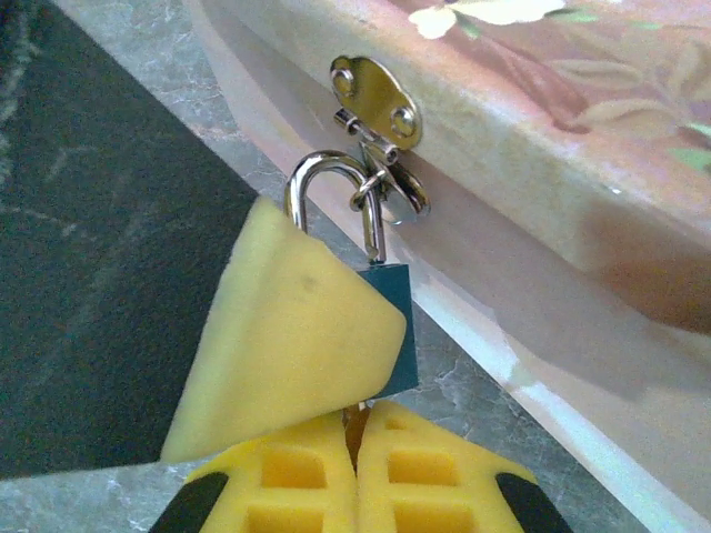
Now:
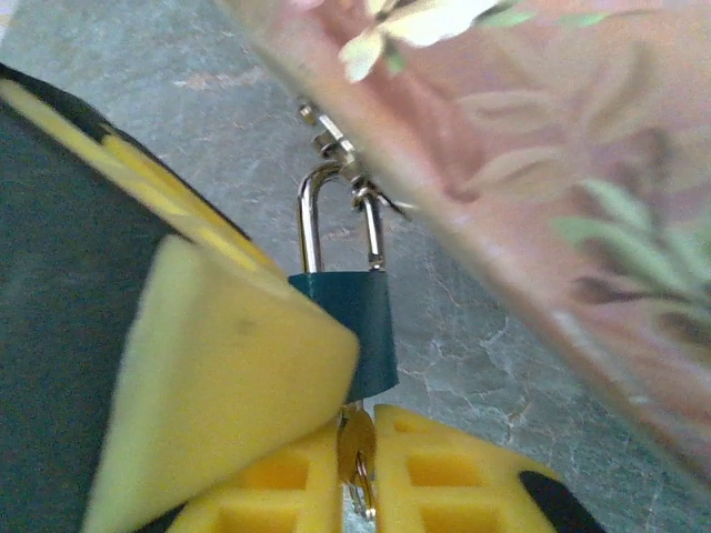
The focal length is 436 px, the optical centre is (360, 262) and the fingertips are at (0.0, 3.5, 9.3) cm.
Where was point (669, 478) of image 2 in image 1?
[568, 484]
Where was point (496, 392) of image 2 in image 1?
[446, 419]
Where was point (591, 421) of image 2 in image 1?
[516, 442]
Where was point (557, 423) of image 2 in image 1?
[491, 444]
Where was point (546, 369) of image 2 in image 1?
[484, 402]
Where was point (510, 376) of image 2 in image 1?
[457, 407]
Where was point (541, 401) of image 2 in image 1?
[480, 427]
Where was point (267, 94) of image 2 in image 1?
[259, 153]
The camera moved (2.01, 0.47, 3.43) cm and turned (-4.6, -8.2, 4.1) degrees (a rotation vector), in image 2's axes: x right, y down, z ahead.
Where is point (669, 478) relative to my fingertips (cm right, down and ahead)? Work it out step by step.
In image 1: (568, 484)
Lens distortion: small
Without the rotation = (568, 484) rotated by (4.6, 8.2, -4.1) degrees = (656, 440)
Parallax in y = 440 - 478 = -38 px
Pixels from centre = 440 - 262 = 178 px
Depth = (focal length · move down - pixels from centre · move ahead) / parallax = (436 · 0.47 - 178 · 3.43) / (-38) = (204.92 - 610.54) / (-38) = -405.62 / (-38) = 10.7 cm
Right of the camera ≈ 7.7 cm
Down from the camera ≈ 5.4 cm
From the fingertips = (right, down, depth) - fingertips = (7.7, 5.4, 10.7) - (0.0, 3.5, 9.3) = (7.7, 1.9, 1.4) cm
Between the fingers? no
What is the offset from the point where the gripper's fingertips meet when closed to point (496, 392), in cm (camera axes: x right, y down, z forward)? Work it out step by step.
In image 1: (446, 419)
Lens distortion: small
Without the rotation = (446, 419) rotated by (4.6, 8.2, -4.1) degrees = (520, 377)
Parallax in x = 520 - 496 = 24 px
Pixels from centre = 520 - 360 = 160 px
Depth = (focal length · move right - pixels from centre · move ahead) / parallax = (436 · 2.01 - 160 · 3.43) / 24 = (876.36 - 548.8) / 24 = 327.56 / 24 = 13.6 cm
Right of the camera = (x - centre x) · depth / focal length = (496 - 360) · 13.6 / 436 = 4.2 cm
Down from the camera = (y - centre y) · depth / focal length = (392 - 262) · 13.6 / 436 = 4.1 cm
From the fingertips = (right, down, depth) - fingertips = (4.2, 4.1, 13.6) - (0.0, 3.5, 9.3) = (4.2, 0.6, 4.3) cm
Between the fingers? no
